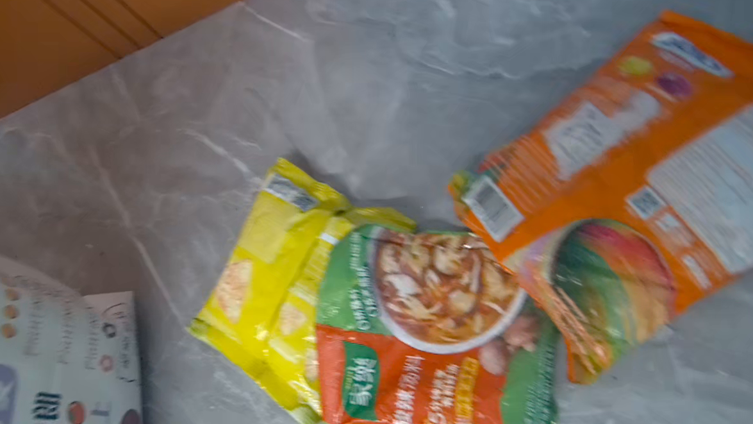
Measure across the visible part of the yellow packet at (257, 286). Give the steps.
True size: about 13.9 cm
Edges: (223, 353), (314, 179)
Apparent size = sqrt((314 - 223)^2 + (353 - 179)^2) = 196 px
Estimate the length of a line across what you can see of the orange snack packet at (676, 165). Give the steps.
True size: about 12.0 cm
Edges: (607, 63), (747, 269)
Apparent size = sqrt((747 - 607)^2 + (269 - 63)^2) = 249 px
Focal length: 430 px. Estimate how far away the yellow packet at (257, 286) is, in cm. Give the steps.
Distance from the camera = focal length * true size / apparent size = 430 * 13.9 / 196 = 30.5 cm
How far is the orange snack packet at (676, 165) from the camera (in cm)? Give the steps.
Distance from the camera = focal length * true size / apparent size = 430 * 12.0 / 249 = 20.7 cm
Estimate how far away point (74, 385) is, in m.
0.296
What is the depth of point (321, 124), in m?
0.356
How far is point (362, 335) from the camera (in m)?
0.270
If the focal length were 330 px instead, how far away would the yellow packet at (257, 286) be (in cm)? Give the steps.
Distance from the camera = focal length * true size / apparent size = 330 * 13.9 / 196 = 23.4 cm
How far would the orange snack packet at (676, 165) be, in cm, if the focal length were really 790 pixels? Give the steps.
Distance from the camera = focal length * true size / apparent size = 790 * 12.0 / 249 = 38.1 cm
